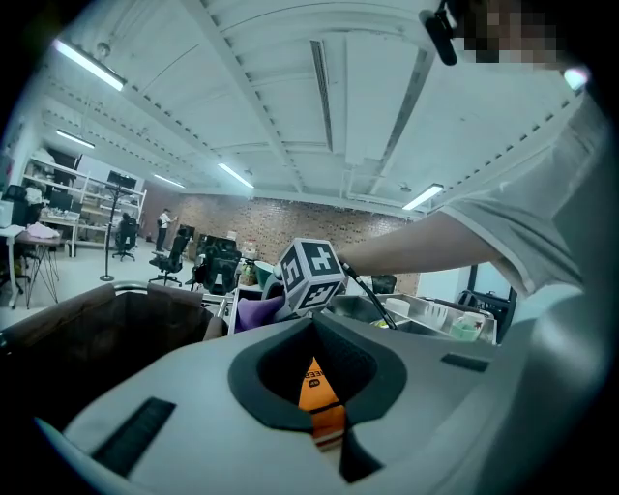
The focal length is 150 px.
Q1. Measure how far the point at [373, 171] and the point at [273, 304] are from each other. [m] Answer in a sentence.
A1. It comes to 2.9 metres.

Q2. Let me know whether the point at [351, 189] is farther from the camera than 7.3 metres. (yes/no)
A2. No.

Q3. Can you tell how far the point at [358, 113] is from the camera (m)? Tell me briefly.
A3. 1.1 metres.

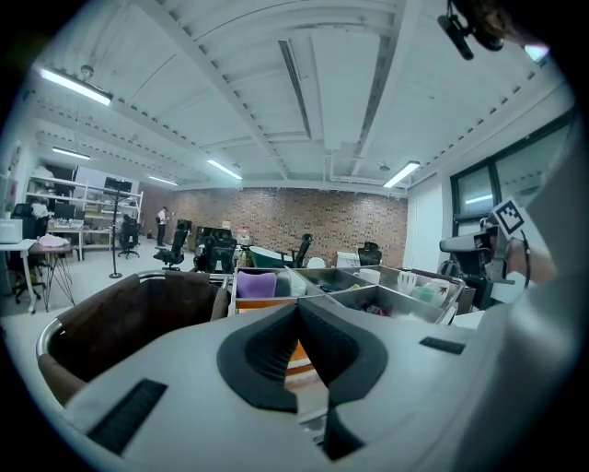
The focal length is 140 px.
Q4. Measure how far the point at [399, 171] and the point at [360, 193] are from each other. [m] Answer in a sentence.
A4. It comes to 1.4 metres.

Q5. Let me know whether the point at [399, 171] is farther from the camera than 4 metres. (yes/no)
A5. No.

Q6. Can you tell how far the point at [364, 262] is from the camera (m)? Tell me briefly.
A6. 2.5 metres.

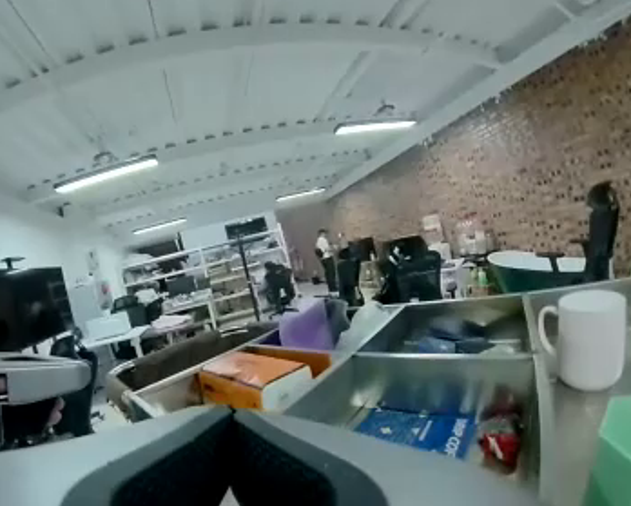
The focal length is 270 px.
Q7. Measure how far the point at [174, 98] and the point at [207, 294] are from each other. [m] Answer in a sentence.
A7. It comes to 3.7 metres.

Q8. Let me know whether the point at [416, 298] is farther from the camera than 1 metre. (yes/no)
A8. Yes.

Q9. Can you tell how far the point at [174, 98] is from the camera (m)? Tell me briefly.
A9. 2.2 metres.

